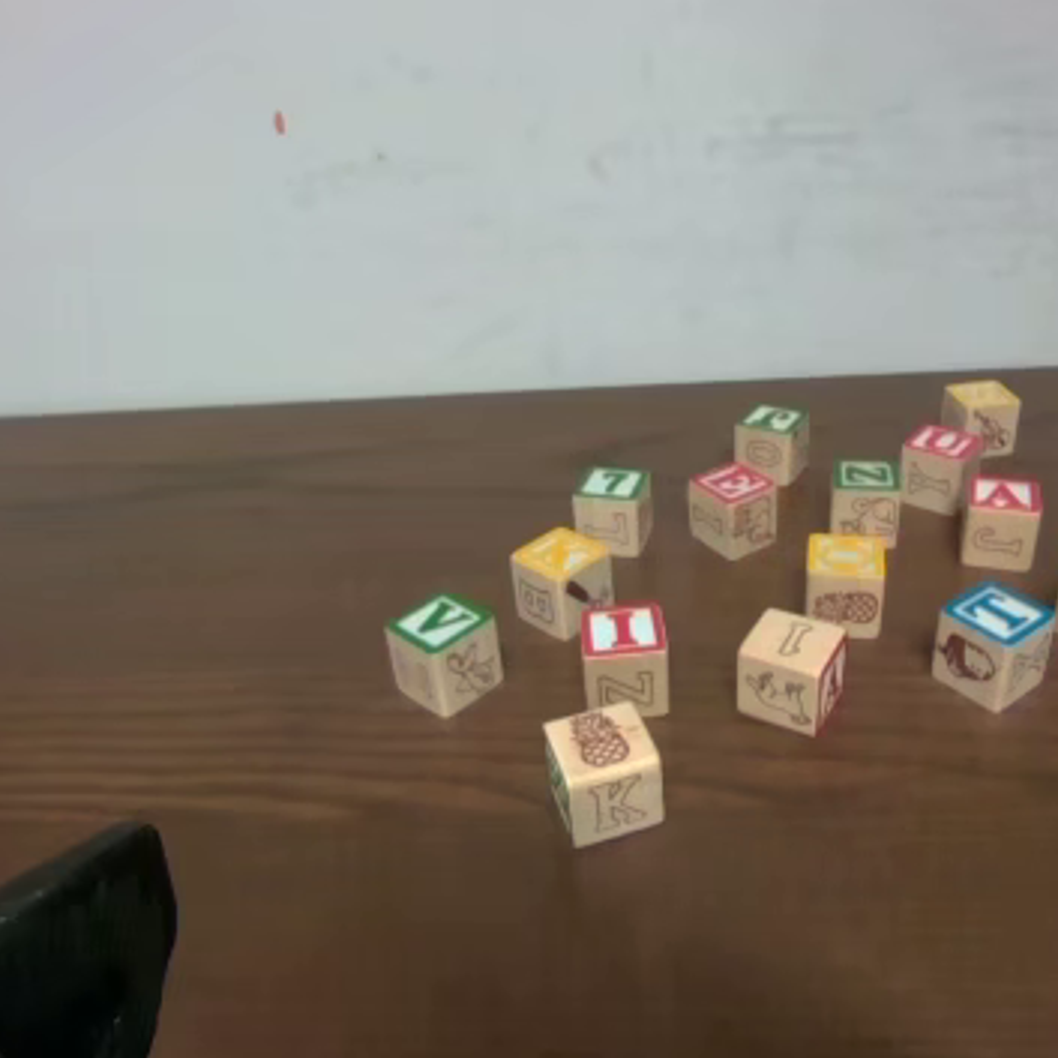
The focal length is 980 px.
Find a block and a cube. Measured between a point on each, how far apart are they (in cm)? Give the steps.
Block: pixel (786, 654), depth ≈ 33.6 cm
Cube: pixel (442, 639), depth ≈ 35.2 cm
Gap across the image ≈ 12.2 cm
Depth gap = 35.2 − 33.6 = 1.6 cm
Total distance = √(gap across the image² + depth gap²) = √(12.2² + 1.6²) = 12.3 cm
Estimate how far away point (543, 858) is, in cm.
30.4
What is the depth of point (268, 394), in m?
0.632
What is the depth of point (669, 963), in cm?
27.1
